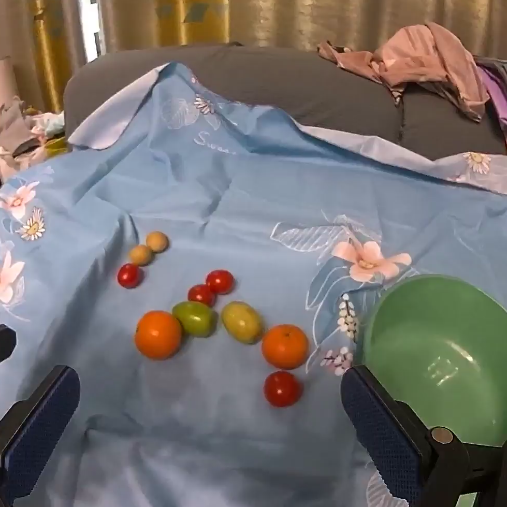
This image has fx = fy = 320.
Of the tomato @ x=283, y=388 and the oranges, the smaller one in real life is the tomato.
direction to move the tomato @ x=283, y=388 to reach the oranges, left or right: left
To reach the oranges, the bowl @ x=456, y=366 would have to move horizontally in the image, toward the left.
